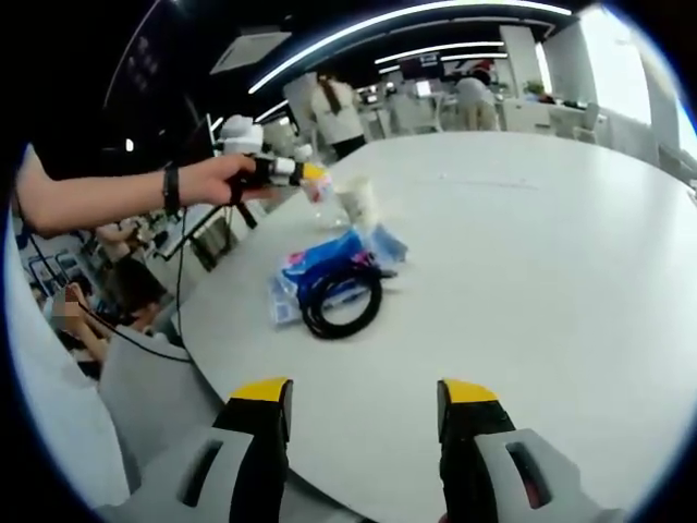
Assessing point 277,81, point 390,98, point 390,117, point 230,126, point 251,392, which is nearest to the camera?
point 251,392

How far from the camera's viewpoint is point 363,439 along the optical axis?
16.6 centimetres

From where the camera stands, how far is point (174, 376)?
0.263 m

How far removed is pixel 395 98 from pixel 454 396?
388.7 cm

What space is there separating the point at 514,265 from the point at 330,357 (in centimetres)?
25.4

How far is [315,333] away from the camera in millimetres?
277

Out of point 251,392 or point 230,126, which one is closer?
point 251,392

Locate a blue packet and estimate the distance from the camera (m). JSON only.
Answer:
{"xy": [327, 265], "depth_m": 0.319}

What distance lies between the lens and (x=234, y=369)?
271 millimetres

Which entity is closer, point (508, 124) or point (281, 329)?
point (281, 329)

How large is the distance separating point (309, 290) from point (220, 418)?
243 mm

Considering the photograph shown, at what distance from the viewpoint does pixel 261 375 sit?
0.253 meters

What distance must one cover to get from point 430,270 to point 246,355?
0.923 feet

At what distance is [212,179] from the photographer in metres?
0.257

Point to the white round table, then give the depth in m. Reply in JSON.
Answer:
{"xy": [545, 272], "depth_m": 0.219}

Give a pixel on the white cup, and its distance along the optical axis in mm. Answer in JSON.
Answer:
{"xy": [356, 203], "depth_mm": 385}

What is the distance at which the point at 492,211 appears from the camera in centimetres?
33.8

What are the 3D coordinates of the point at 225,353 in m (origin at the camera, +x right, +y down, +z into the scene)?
(-0.207, 0.128, 0.300)

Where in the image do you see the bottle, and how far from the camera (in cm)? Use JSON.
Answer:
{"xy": [321, 194], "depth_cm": 41.4}

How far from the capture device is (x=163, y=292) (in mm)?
1188

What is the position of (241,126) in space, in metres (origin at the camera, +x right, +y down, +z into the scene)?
(-0.182, -0.224, 0.271)
